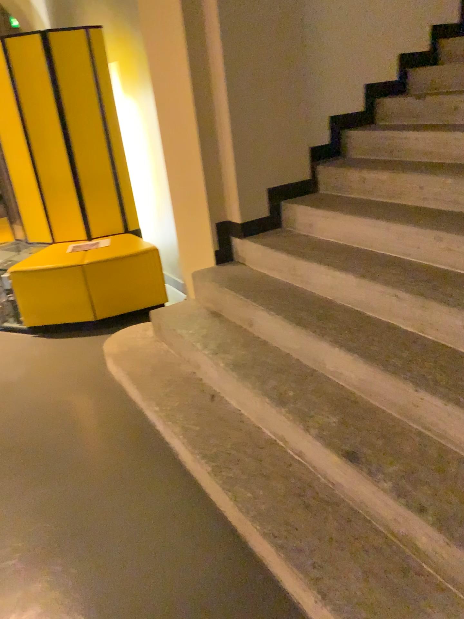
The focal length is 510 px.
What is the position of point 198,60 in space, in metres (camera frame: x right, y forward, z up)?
(-0.18, 2.79, 1.31)

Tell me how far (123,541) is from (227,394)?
2.41 ft

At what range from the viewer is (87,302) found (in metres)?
3.54

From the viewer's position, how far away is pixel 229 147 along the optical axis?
2859 millimetres

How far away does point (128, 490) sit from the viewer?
2023 millimetres

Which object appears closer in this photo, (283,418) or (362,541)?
(362,541)

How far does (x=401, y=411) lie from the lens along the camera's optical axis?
5.73 feet

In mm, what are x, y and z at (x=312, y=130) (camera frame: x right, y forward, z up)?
(506, 3217, 1077)

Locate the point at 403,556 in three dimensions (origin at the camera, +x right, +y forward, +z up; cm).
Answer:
(49, 145, -71)

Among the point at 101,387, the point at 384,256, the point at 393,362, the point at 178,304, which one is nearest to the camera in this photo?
the point at 393,362

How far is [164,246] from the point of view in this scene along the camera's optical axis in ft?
12.8

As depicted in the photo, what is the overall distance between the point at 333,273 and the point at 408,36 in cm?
211

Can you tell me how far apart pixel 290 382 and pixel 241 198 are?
129cm

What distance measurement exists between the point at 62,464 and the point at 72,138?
2.44 metres

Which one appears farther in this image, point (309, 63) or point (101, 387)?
point (309, 63)

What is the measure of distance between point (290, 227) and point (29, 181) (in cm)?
210

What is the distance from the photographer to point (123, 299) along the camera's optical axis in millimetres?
3570

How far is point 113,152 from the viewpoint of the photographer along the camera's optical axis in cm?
383

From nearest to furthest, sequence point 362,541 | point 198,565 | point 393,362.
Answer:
1. point 362,541
2. point 198,565
3. point 393,362

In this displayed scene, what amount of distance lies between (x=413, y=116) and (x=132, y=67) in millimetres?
1999

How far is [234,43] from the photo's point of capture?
8.93ft

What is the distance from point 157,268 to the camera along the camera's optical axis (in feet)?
11.9
